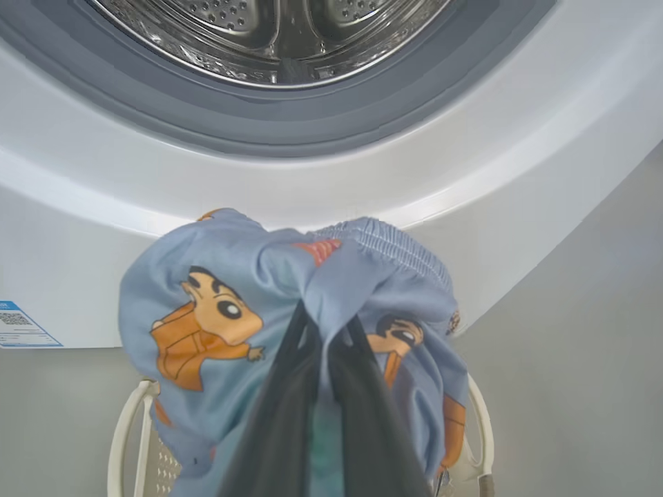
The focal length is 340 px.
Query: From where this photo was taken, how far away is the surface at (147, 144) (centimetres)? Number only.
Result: 20.5
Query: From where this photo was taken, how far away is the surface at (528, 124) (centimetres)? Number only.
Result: 22.4
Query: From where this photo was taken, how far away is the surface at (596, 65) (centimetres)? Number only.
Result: 19.6
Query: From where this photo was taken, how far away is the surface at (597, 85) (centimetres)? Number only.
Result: 20.1
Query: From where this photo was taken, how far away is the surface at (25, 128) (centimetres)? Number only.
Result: 18.5
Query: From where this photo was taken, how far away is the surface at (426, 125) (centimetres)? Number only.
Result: 22.5
